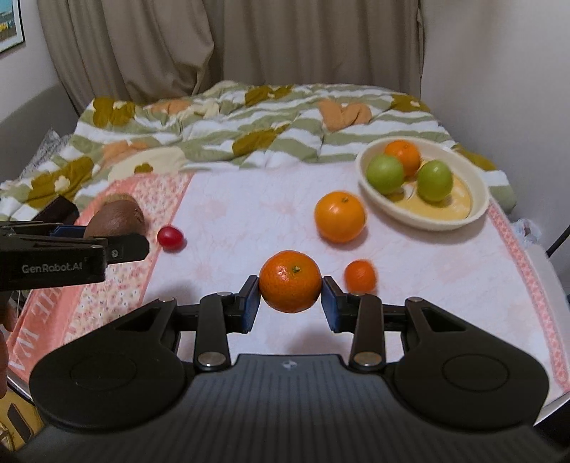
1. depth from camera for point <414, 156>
~342 millimetres.
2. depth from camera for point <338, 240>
~284 millimetres.
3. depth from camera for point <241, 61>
~1246 millimetres.
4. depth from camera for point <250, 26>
~1115 millimetres.
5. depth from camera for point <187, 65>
~1133 millimetres.
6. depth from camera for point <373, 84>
~1369 millimetres.
